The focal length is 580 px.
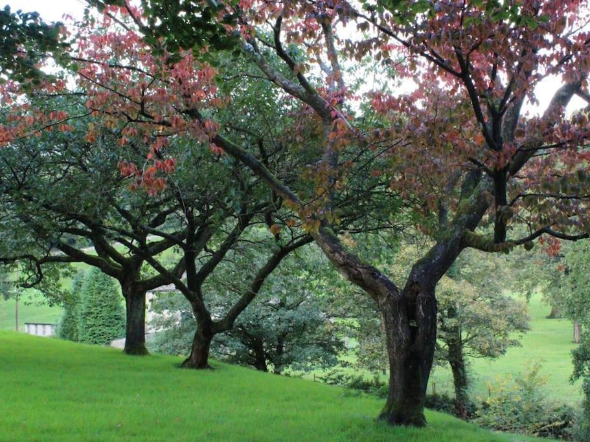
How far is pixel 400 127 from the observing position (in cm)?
673

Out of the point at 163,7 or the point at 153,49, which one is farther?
the point at 153,49

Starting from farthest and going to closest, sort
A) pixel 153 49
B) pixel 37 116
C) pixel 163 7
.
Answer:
pixel 37 116, pixel 153 49, pixel 163 7

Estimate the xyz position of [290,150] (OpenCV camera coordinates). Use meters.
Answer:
(-0.08, -1.19, 9.78)

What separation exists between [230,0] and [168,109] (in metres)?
1.92

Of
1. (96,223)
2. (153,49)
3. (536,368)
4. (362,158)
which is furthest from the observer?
(536,368)

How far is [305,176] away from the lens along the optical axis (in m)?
7.59

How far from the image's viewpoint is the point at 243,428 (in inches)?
325

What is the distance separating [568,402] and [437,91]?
14.5 metres

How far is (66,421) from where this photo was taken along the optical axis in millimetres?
8032

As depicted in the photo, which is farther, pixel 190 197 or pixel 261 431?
pixel 190 197

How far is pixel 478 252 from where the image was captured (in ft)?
64.7

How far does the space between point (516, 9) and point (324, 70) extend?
555 cm

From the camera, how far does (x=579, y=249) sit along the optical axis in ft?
49.8

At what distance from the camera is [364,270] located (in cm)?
852

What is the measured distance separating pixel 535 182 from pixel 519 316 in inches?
448

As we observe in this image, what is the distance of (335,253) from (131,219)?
6347 mm

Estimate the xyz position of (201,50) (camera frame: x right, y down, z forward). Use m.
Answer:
(-1.18, -2.15, 7.28)

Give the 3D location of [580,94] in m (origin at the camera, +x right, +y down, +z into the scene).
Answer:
(4.31, -1.91, 8.78)

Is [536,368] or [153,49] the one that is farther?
[536,368]

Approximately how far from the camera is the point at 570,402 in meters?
18.9

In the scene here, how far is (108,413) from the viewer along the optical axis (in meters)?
8.90

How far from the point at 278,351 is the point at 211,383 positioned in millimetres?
8236
